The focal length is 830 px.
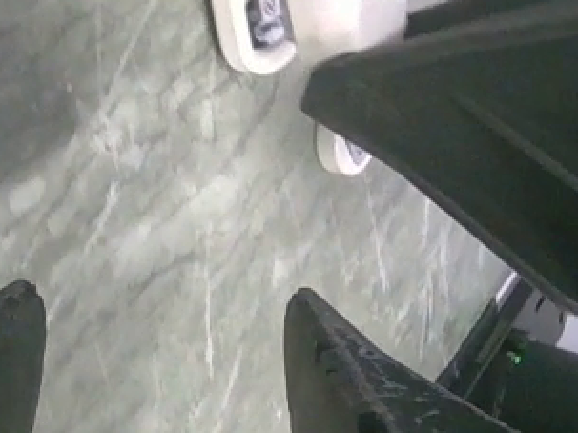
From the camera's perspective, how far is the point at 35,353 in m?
0.133

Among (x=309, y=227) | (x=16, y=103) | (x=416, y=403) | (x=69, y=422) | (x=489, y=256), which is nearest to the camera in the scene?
(x=416, y=403)

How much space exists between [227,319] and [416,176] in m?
0.084

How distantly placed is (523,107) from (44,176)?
101 millimetres

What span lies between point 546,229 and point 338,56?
0.192 ft

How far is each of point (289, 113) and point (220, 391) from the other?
87 millimetres

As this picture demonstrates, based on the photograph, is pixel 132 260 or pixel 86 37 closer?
pixel 86 37

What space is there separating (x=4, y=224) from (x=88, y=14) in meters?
0.050

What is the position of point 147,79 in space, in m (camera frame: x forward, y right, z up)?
(0.199, -0.035, 0.034)

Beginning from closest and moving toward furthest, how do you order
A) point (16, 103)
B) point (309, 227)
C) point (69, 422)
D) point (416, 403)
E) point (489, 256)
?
1. point (416, 403)
2. point (16, 103)
3. point (69, 422)
4. point (309, 227)
5. point (489, 256)

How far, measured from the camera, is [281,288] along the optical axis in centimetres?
26.8

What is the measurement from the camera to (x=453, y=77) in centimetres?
17.3

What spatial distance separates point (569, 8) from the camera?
6.17 inches

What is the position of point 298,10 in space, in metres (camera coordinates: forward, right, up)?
(0.192, 0.002, 0.048)

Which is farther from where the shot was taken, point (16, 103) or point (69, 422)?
point (69, 422)

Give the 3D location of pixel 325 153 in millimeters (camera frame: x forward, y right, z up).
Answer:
(268, 11, 20)

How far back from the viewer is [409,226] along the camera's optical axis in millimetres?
338

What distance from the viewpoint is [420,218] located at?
34.7 centimetres

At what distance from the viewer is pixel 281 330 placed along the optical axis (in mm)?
272

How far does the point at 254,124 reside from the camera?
0.239m

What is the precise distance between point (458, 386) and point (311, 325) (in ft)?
1.009

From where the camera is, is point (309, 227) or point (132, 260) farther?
point (309, 227)

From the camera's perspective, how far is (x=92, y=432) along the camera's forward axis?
20.6 cm
